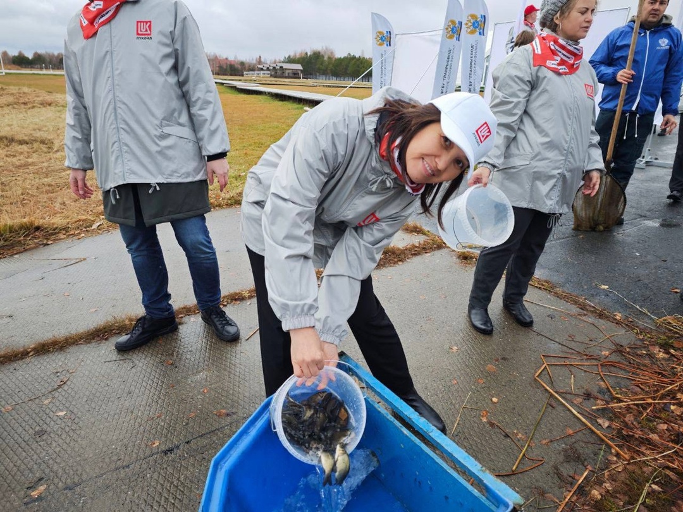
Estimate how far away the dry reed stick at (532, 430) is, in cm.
184.4
